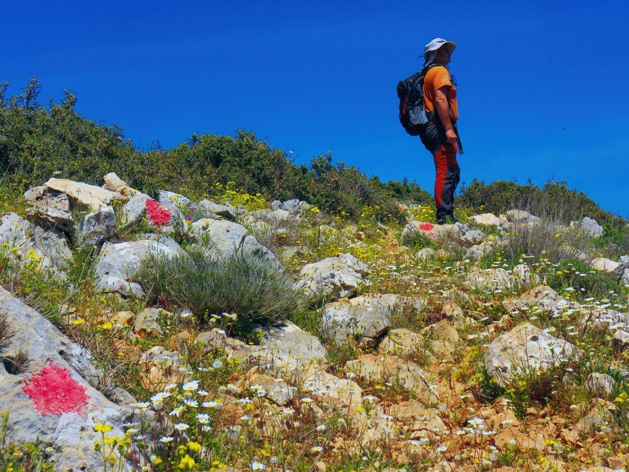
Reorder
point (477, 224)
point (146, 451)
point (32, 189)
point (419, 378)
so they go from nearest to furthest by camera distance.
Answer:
point (146, 451) → point (419, 378) → point (32, 189) → point (477, 224)

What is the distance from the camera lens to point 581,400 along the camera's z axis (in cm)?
408

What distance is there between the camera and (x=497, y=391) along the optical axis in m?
4.51

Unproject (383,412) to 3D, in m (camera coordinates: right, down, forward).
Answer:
(0.51, 1.33, 4.01)

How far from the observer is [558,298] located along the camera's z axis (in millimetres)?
6004

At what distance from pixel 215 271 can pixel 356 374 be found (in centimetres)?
172

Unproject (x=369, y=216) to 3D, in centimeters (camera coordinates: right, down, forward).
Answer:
(129, -46, 1249)

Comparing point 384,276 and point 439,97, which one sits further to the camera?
point 439,97

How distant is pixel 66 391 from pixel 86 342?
936mm

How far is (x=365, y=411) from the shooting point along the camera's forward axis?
3996 mm

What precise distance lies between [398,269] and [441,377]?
10.5ft

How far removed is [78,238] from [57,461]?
3684 millimetres

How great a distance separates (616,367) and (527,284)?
2.37 metres

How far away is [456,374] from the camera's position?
4831 millimetres

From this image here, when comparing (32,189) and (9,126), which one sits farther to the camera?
(9,126)

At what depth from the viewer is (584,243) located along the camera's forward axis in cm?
889

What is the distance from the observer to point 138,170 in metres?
9.86

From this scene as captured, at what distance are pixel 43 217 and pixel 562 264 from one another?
6.84 metres

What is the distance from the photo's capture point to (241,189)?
485 inches

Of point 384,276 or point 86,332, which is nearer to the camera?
point 86,332

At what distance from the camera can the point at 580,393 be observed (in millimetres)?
4130

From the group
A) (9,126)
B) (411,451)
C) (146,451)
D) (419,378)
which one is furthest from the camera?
(9,126)

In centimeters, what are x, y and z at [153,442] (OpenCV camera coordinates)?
(-87, 112, 283)
